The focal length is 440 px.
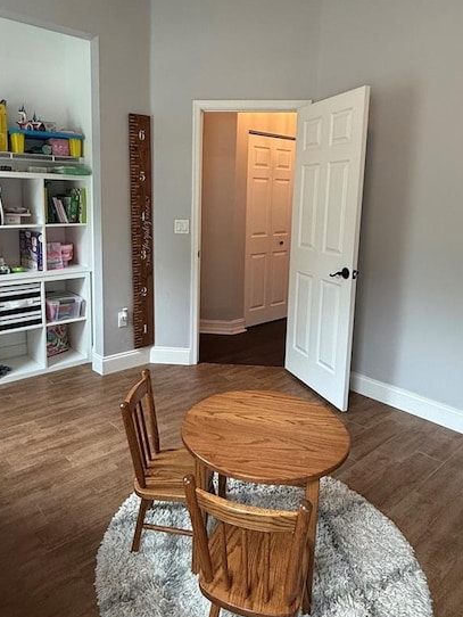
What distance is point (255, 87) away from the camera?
318 cm

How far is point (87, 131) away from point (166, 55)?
86 centimetres

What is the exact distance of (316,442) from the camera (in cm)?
166

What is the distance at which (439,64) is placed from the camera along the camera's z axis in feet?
8.49

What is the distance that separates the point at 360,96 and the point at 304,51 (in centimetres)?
90

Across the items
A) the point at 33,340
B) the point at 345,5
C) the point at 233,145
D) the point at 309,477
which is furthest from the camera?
the point at 233,145

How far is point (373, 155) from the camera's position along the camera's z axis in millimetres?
3006

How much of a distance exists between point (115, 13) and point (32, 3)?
60cm

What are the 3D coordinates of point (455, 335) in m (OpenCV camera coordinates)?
(1.38, 0.15, 2.82)

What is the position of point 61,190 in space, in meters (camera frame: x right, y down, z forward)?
(-1.40, -0.98, 3.44)

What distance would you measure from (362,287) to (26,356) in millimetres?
2740

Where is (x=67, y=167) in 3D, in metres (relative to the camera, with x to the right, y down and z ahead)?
(-1.29, -1.11, 3.27)

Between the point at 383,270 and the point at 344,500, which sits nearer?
the point at 344,500

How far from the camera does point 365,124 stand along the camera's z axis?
2.57 m

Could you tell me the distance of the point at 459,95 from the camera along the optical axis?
2546 mm

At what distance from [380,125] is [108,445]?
2695mm

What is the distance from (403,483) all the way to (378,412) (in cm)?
76

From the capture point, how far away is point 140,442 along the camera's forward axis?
1.76 metres

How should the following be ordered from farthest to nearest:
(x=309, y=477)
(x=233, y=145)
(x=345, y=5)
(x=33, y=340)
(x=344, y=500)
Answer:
(x=233, y=145), (x=33, y=340), (x=345, y=5), (x=344, y=500), (x=309, y=477)

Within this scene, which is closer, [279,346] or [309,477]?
[309,477]

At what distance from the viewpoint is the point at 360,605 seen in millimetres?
1699

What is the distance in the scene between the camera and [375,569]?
1840mm

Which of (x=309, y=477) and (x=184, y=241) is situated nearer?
(x=309, y=477)
